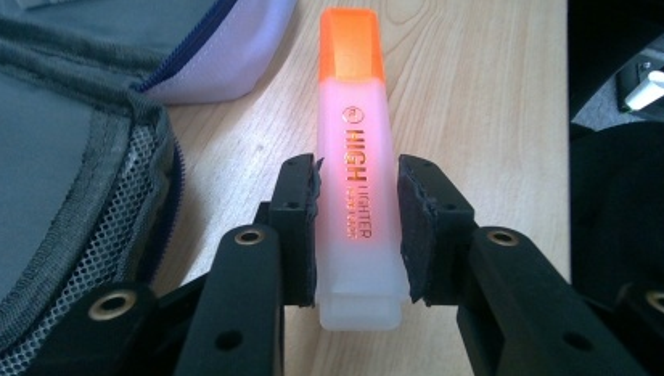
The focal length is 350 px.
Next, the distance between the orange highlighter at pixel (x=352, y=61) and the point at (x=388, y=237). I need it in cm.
8.2 cm
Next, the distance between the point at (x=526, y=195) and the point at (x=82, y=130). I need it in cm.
16.9 cm
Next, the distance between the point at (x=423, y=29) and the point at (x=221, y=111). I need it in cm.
12.2 cm
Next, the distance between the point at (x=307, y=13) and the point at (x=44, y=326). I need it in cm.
17.9 cm
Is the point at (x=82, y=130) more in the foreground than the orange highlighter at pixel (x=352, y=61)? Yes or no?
yes
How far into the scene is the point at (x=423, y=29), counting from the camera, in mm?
195 mm
